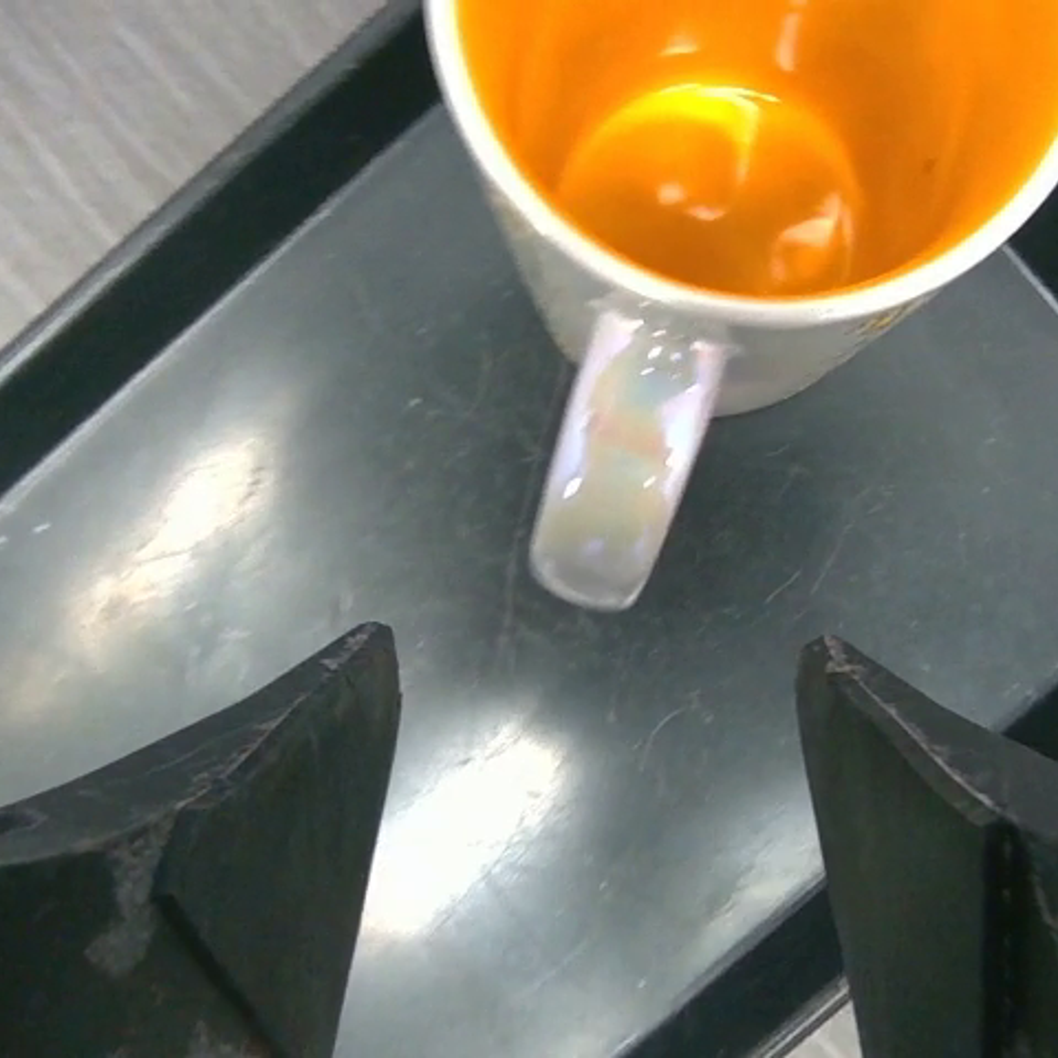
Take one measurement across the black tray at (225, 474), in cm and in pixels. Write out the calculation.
Physical size ≈ 23.8 cm
Opposite edges: (158, 217), (833, 988)
Apparent size = √((833 - 158)² + (988 - 217)²) = 1025 px
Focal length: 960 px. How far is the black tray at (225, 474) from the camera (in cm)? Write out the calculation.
Depth = focal length · physical size / apparent size = 960 · 23.8 / 1025 = 22.3 cm
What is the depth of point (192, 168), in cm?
24.1
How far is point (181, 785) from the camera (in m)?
0.086
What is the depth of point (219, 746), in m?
0.098
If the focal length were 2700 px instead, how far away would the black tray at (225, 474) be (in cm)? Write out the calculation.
Depth = focal length · physical size / apparent size = 2700 · 23.8 / 1025 = 62.7 cm
